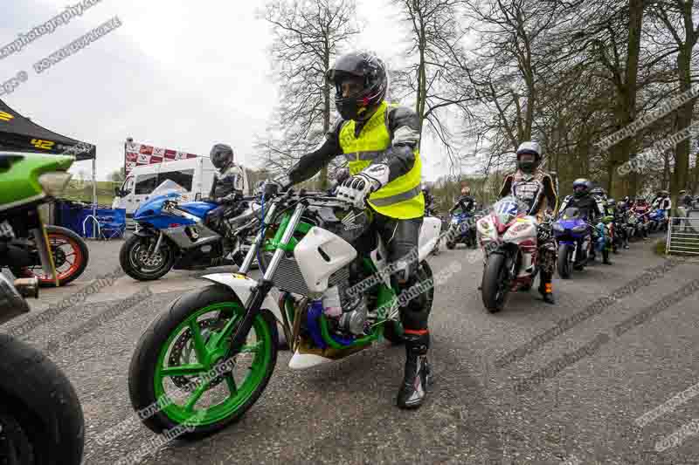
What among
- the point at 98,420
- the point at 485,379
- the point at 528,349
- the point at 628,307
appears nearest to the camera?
the point at 98,420

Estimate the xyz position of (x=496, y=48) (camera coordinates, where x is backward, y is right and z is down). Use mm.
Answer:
(-13523, 5222, -6539)

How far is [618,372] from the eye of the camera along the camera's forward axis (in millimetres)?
2586

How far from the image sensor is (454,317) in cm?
390

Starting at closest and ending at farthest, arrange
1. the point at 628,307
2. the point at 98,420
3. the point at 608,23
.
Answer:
the point at 98,420
the point at 628,307
the point at 608,23

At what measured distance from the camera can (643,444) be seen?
5.82 feet

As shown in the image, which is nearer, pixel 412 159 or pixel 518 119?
pixel 412 159

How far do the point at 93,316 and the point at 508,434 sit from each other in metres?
3.55

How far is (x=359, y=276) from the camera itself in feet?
7.88

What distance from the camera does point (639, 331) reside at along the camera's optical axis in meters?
3.53

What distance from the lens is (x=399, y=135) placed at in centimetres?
220

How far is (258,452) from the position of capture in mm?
1638

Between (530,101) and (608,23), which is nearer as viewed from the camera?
(608,23)

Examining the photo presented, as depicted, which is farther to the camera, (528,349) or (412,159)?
(528,349)

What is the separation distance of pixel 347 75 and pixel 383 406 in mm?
1870

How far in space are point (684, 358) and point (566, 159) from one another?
40.7ft

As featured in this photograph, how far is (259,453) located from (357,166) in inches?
67.4

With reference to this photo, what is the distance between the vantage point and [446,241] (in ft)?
36.4

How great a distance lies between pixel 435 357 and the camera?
2.81 meters

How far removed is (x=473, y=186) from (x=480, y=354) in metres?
17.0

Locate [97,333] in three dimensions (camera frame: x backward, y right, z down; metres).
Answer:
(-3.09, -2.04, 0.82)

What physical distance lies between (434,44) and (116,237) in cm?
1388

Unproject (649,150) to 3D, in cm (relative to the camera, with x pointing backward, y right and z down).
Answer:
(-1294, 1018, -279)
